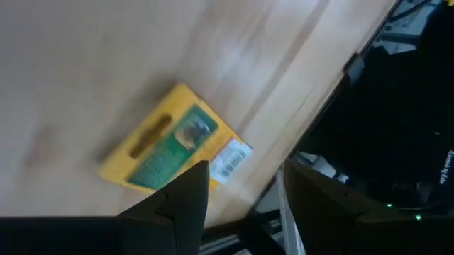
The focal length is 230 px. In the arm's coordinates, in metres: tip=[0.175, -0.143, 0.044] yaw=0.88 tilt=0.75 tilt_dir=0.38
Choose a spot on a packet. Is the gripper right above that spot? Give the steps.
Packet: pixel (174, 148)
Where the gripper would land: (188, 116)
Gap right in the picture ≈ -0.013 m
Gap up in the picture ≈ -0.020 m
Picture right, in the arm's axes = (cos(yaw), sin(yaw)) = (cos(0.88), sin(0.88)) = (0.637, 0.771)
Picture up, in the arm's axes = (-sin(yaw), cos(yaw)) = (-0.771, 0.637)
Move = gap right × picture right + gap up × picture up = -0.013 × (0.637, 0.771) + (-0.020) × (-0.771, 0.637) = (0.007, -0.023) m
Target = tip + move = (0.175, -0.143) + (0.007, -0.023) = (0.182, -0.166) m
Distance to move = √(0.007² + (-0.023)²) = 0.024 m
Lined up (within 0.02 m)? 0.024 ≥ 0.02, so no
